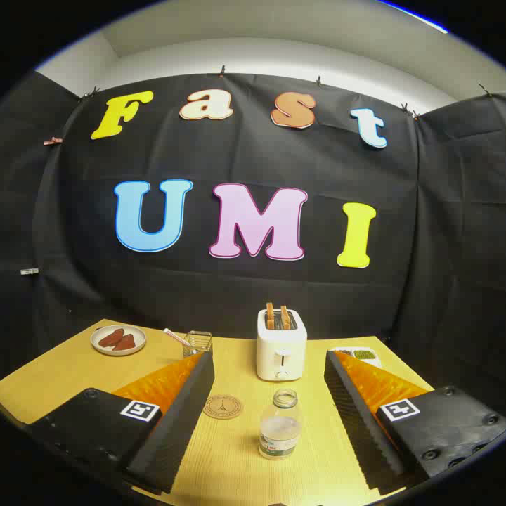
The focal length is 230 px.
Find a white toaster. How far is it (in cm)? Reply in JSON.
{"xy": [280, 344], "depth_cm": 49.5}
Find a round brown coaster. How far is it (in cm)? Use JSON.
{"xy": [223, 406], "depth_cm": 38.1}
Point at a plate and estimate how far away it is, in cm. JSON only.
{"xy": [118, 340], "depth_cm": 58.3}
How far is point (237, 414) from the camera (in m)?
0.359
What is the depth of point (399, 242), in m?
0.908
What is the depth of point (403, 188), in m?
0.895
